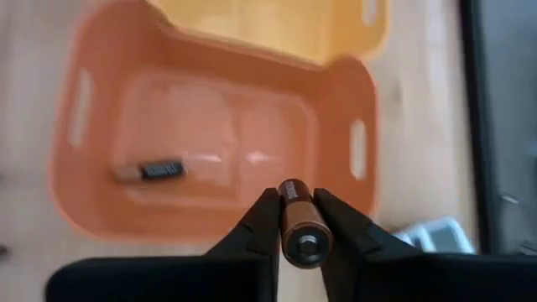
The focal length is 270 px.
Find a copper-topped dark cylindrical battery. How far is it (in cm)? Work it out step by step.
Position in the image: (299, 225)
Edge pixels: (282, 225), (325, 222)
Apparent size = √((325 − 282)² + (225 − 222)²) = 43 px
Real size ≈ 1.1 cm
Depth = focal length × real size ÷ apparent size = 270 × 1.1 ÷ 43 = 6.9 cm
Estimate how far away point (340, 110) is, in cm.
23.2
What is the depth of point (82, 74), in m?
0.15
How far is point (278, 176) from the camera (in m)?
0.25
